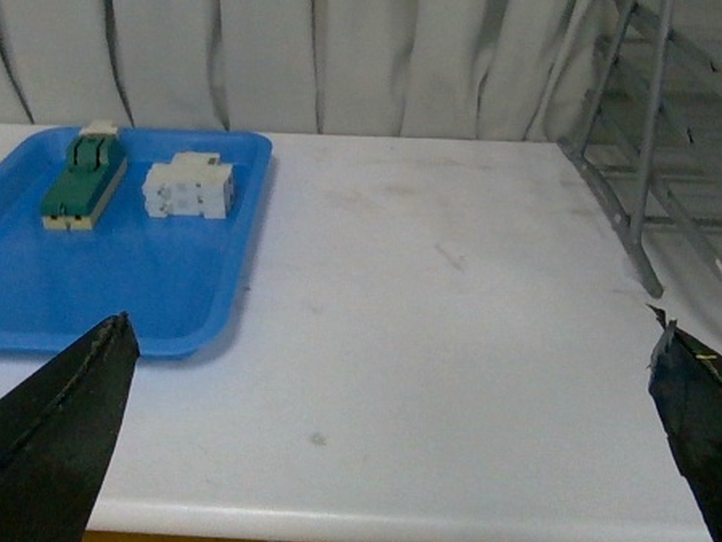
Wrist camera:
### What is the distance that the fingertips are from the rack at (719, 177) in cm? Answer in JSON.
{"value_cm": 44.7}

